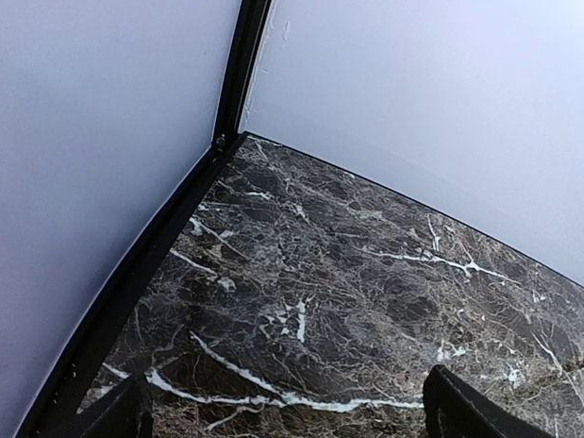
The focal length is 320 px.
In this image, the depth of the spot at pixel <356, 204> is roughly 404 millimetres.
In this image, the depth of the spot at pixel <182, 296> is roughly 249 millimetres.
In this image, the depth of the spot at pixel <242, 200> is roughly 348 millimetres.
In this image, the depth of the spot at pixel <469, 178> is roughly 439 millimetres.
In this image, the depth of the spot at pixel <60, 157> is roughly 160 millimetres.
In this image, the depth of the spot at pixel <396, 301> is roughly 313 millimetres.
